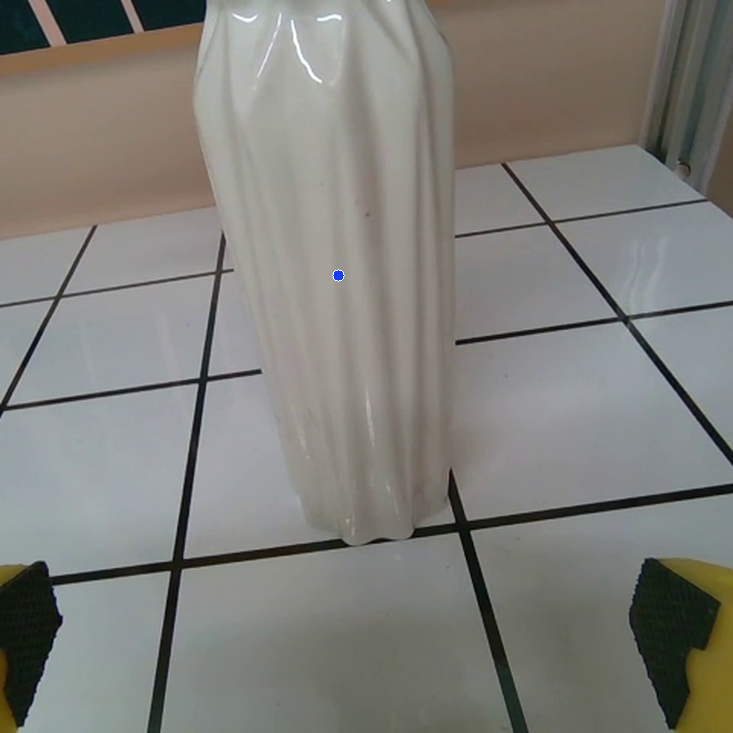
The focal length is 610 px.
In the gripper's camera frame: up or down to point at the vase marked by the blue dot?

Up.

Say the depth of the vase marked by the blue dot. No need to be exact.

Roughly 5 inches.

